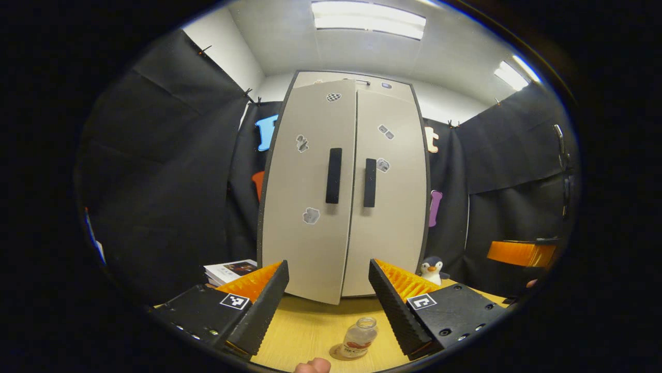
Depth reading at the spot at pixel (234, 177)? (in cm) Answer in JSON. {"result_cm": 106.4}
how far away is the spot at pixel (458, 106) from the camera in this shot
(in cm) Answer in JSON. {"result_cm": 156.1}
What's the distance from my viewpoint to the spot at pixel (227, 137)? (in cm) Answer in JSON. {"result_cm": 97.7}
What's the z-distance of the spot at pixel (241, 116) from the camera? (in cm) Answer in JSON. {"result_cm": 110.2}
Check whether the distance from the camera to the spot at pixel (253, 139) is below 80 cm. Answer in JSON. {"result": false}
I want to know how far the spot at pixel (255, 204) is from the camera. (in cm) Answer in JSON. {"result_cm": 110.5}
